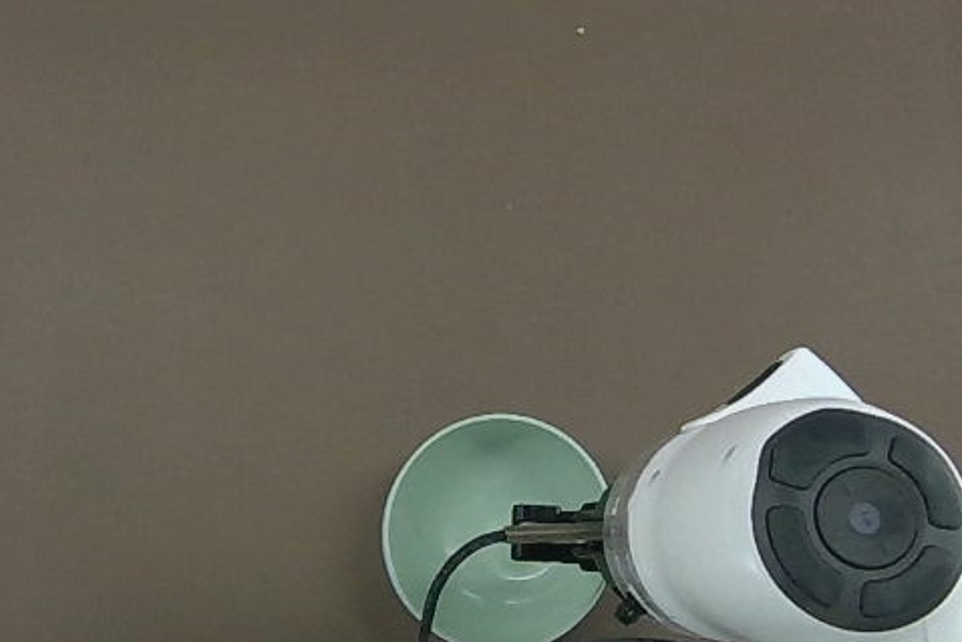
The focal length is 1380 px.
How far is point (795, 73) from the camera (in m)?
0.88
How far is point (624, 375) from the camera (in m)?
0.86
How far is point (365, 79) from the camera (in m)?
0.88
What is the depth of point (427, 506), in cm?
82.2
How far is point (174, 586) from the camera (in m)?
0.85
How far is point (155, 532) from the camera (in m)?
0.85
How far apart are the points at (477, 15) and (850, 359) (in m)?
0.32
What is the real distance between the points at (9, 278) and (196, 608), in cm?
24.2
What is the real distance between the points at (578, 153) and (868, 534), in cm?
50.1
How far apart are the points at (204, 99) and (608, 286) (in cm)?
28.6
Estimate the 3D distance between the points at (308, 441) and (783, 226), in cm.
32.8
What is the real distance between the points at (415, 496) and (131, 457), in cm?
18.5
